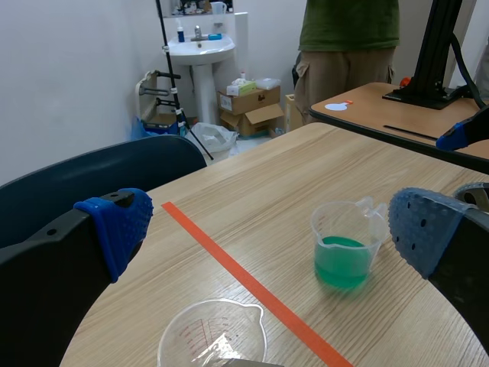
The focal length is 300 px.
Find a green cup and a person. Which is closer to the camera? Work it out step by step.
Green cup: at (345, 253), depth ~ 35.3 cm
Person: at (351, 46), depth ~ 117.5 cm
Compare the depths: 35.3 < 117.5
Closer: green cup
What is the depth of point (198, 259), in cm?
45.6
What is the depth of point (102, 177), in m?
0.607
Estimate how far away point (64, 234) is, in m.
0.075
